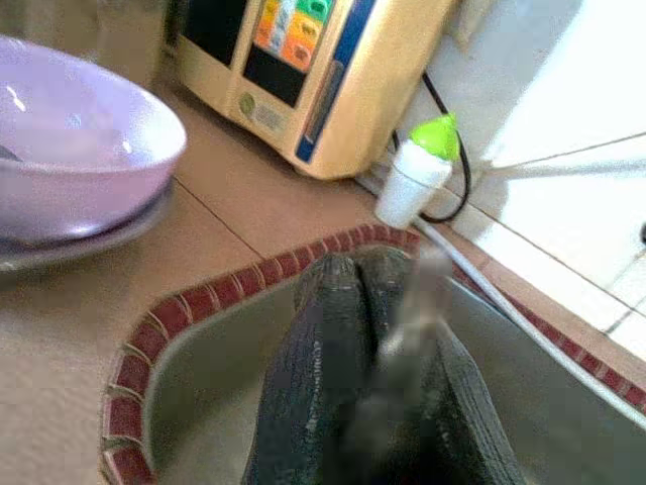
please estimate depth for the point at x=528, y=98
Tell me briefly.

Around 16 in.

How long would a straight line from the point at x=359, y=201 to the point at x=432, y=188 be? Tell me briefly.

They're about 3 in apart.

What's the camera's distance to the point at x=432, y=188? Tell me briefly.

The camera is 15 in from the point at x=432, y=188.

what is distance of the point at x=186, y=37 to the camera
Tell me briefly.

Around 16 in.

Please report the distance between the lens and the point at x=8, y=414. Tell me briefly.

Roughly 5 in from the viewpoint.

